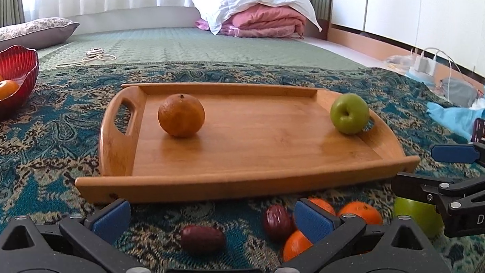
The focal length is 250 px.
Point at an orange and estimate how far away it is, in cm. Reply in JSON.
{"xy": [180, 116], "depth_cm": 26.7}
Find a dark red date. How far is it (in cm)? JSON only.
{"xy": [203, 239], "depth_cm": 15.7}
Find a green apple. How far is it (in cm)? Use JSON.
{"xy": [349, 113], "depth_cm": 30.4}
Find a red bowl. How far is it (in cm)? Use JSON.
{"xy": [17, 67], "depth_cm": 41.1}
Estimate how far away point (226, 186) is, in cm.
20.2
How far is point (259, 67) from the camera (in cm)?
63.4
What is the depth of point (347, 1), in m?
1.324
